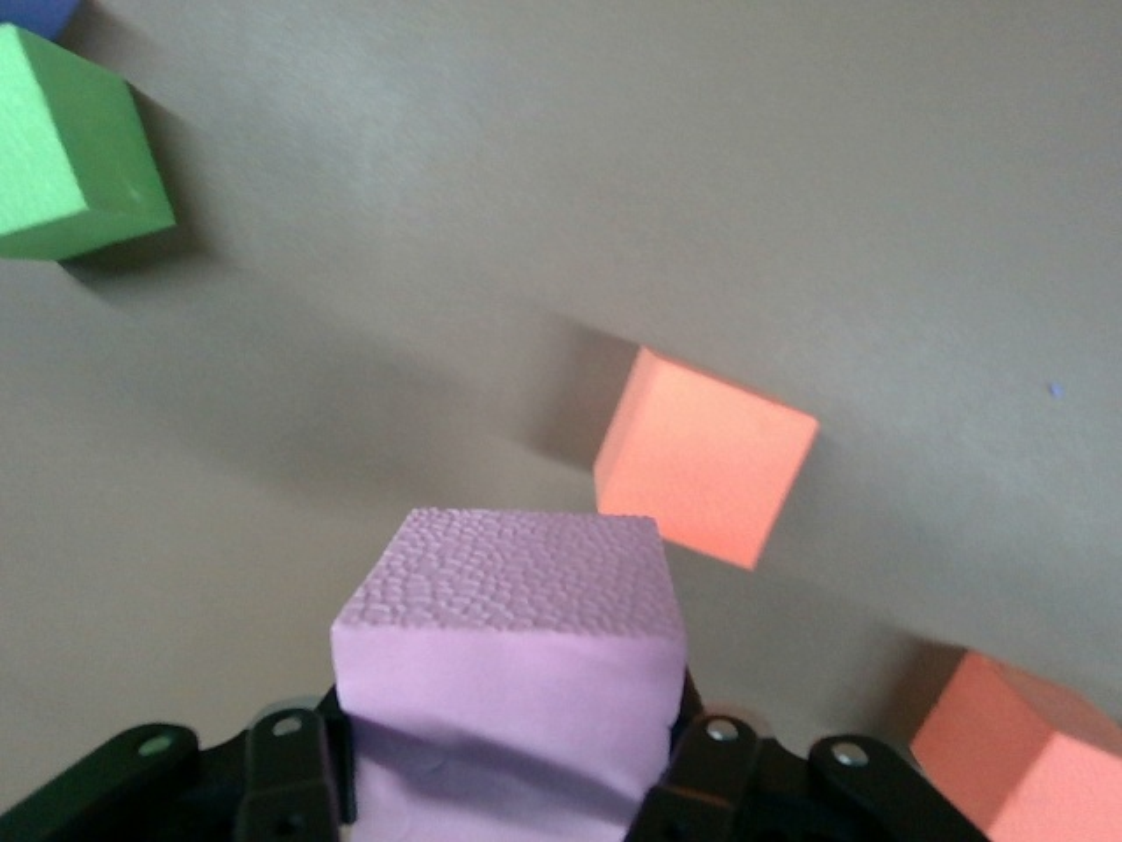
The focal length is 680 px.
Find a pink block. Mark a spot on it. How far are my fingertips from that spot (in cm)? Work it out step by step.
Where the fingertips would meet: pixel (523, 685), depth: about 16.4 cm
Pink block: pixel (509, 648), depth: about 11.3 cm
Ahead = object depth - fingertip depth = 11.3 - 16.4 = -5.1 cm
Right of the fingertips: about 0.1 cm
Down from the fingertips: about -2.6 cm
Straight-line distance = sqrt(ahead^2 + right^2 + down^2) = sqrt((-5.1)^2 + 0.1^2 + (-2.6)^2) = 5.7 cm
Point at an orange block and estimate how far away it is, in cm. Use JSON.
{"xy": [703, 456], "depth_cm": 23.9}
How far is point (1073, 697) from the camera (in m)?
0.312
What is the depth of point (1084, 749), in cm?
25.8
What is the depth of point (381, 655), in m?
0.114
